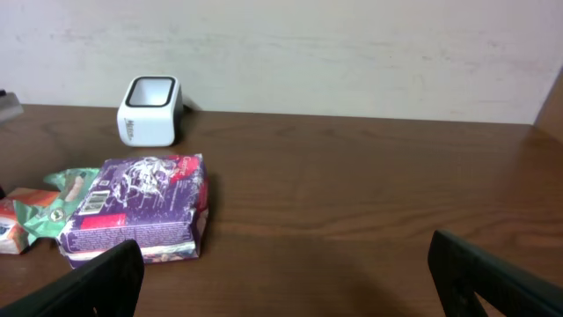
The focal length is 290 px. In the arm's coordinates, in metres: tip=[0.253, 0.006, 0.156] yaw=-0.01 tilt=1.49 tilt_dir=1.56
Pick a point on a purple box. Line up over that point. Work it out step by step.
Purple box: pixel (143, 205)
Going straight down, the gripper lands: below the picture
Gap right in the picture: about -0.125 m
Gap up in the picture: about 0.146 m
Picture right, in the arm's axes = (cos(yaw), sin(yaw)) = (cos(-0.01), sin(-0.01)) = (1.000, -0.010)
Picture up, in the arm's axes = (-sin(yaw), cos(yaw)) = (0.010, 1.000)
Move = gap right * picture right + gap up * picture up = -0.125 * (1.000, -0.010) + 0.146 * (0.010, 1.000) = (-0.124, 0.147) m
Goal = tip + move = (0.253, 0.006) + (-0.124, 0.147) = (0.129, 0.153) m
Distance to move = sqrt((-0.124)^2 + 0.147^2) = 0.192 m
Lined up to begin with (within 0.02 m)? 0.192 >= 0.02, so no
